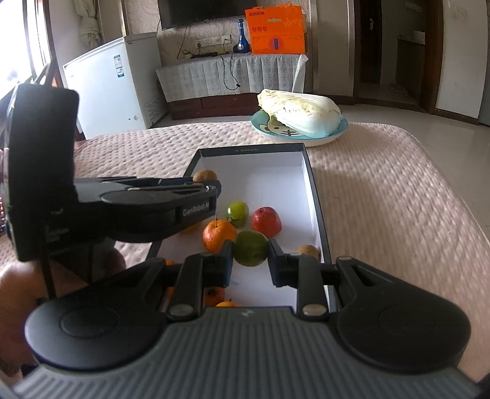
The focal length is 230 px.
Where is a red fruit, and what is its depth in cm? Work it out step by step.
Location: (266, 220)
Opposite edges: (253, 213), (281, 229)
Size in pixels = √((281 − 253)² + (229 − 213)²) = 32 px
Actual size ≈ 3.6 cm
Distance from the camera = focal length × actual size ÷ size in pixels = 230 × 3.6 ÷ 32 = 25.9 cm
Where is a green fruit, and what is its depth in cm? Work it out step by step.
Location: (250, 244)
Opposite edges: (250, 230), (250, 266)
Size in pixels = 266 − 230 = 36 px
Actual size ≈ 2.2 cm
Distance from the camera = focal length × actual size ÷ size in pixels = 230 × 2.2 ÷ 36 = 14.1 cm
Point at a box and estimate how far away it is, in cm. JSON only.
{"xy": [276, 29], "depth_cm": 131.1}
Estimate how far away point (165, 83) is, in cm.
169.7
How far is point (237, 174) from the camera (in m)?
0.358
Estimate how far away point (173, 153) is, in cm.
45.0
